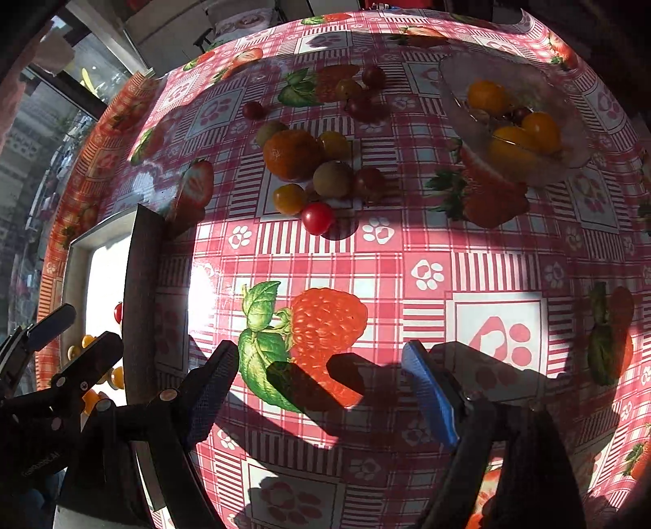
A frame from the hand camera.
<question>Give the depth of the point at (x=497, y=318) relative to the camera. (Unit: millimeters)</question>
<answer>121 mm.</answer>
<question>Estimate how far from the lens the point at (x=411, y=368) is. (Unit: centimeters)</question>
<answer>It's roughly 10.2 cm from the lens.</answer>
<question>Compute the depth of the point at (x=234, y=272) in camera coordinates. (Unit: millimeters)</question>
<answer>That's 172 mm.</answer>
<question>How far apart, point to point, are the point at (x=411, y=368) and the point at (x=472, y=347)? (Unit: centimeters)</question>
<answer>Straight line: 5.2 cm.</answer>
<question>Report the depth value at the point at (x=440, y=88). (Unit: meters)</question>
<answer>The point at (x=440, y=88) sits about 0.120 m away.</answer>
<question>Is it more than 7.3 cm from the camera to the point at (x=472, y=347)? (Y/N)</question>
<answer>Y</answer>
